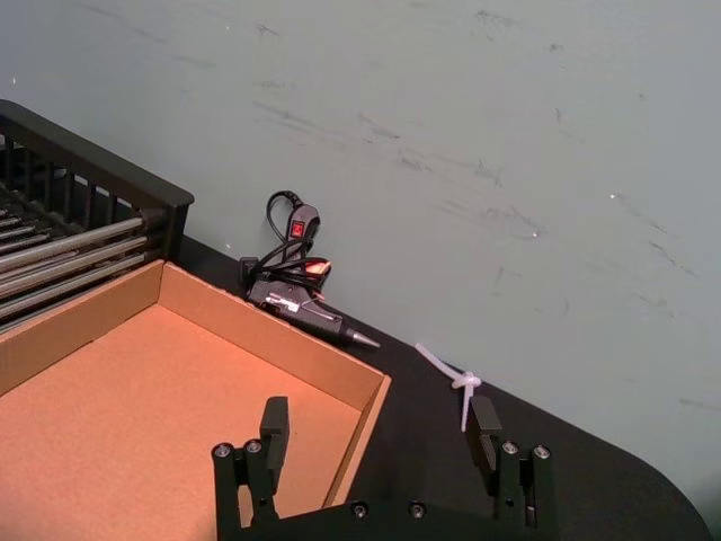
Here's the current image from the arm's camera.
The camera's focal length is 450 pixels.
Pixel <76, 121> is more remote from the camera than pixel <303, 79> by 9 centimetres.
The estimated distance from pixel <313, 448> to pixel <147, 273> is 18 centimetres.
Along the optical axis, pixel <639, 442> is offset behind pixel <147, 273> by 7 centimetres.
